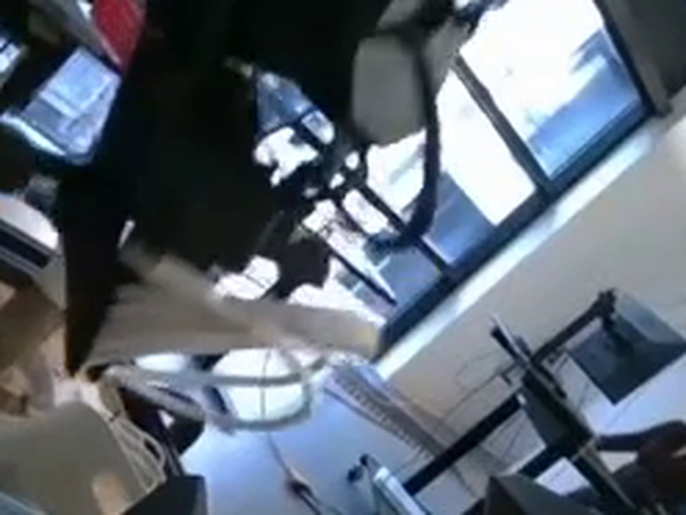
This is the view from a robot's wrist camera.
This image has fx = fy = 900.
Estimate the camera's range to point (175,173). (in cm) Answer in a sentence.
In camera coordinates, point (175,173) has a depth of 36.8 cm.
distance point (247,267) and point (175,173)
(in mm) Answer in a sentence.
The real-world distance between point (247,267) and point (175,173) is approximately 52 mm.
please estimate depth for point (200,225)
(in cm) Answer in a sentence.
The z-distance from the camera to point (200,225) is 37.4 cm.
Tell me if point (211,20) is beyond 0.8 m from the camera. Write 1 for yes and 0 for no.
0
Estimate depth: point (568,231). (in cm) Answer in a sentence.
Point (568,231) appears at a camera distance of 502.4 cm.
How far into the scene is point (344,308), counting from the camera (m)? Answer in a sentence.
Point (344,308) appears at a camera distance of 0.428 m.
